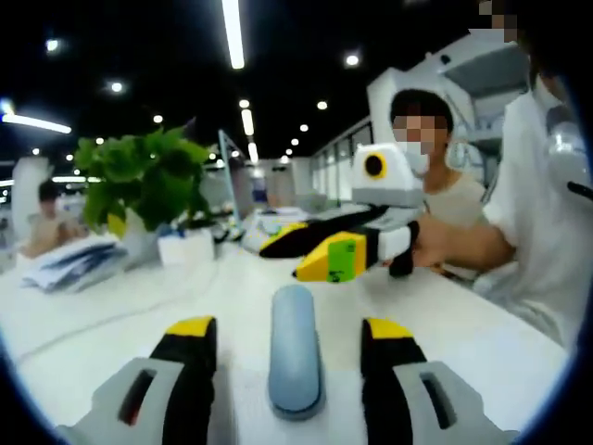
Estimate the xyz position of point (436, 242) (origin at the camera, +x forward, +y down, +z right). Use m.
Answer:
(0.193, 0.015, 0.169)

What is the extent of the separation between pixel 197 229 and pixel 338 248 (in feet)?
0.912

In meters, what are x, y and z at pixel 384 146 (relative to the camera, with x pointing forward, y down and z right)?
(0.172, -0.084, 0.089)

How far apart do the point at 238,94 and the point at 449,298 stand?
3933 millimetres

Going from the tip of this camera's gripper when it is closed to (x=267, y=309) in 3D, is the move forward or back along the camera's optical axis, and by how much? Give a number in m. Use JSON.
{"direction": "forward", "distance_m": 0.056}

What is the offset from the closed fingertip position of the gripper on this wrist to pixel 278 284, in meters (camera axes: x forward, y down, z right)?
(0.112, 0.016, -0.019)

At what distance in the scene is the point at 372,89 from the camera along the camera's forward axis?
2.405 m

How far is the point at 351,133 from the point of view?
413.2 cm

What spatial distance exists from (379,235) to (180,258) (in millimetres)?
309

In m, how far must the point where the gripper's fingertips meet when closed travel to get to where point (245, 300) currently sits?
0.091

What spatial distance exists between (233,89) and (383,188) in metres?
3.697

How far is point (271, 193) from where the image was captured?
6.205 metres

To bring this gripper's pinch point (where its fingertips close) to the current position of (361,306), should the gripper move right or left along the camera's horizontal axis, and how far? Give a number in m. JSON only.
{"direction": "right", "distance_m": 0.067}

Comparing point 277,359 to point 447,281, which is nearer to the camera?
point 277,359

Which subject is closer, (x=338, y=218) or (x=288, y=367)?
(x=288, y=367)

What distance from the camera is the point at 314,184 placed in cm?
620.8

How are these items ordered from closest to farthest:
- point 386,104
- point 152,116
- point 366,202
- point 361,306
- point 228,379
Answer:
point 228,379 < point 361,306 < point 366,202 < point 386,104 < point 152,116

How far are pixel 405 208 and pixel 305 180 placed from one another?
6.244m

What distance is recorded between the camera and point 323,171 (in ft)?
18.441

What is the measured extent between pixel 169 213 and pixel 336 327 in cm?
32.1

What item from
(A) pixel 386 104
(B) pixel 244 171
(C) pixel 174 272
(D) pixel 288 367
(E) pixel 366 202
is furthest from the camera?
(A) pixel 386 104

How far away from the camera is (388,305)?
169 mm

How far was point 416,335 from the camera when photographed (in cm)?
11.9

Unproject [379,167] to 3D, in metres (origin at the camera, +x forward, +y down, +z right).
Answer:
(0.181, -0.064, 0.085)

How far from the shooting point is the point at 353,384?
0.087 metres

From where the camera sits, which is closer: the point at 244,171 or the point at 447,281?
the point at 447,281

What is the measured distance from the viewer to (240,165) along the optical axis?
0.579 meters
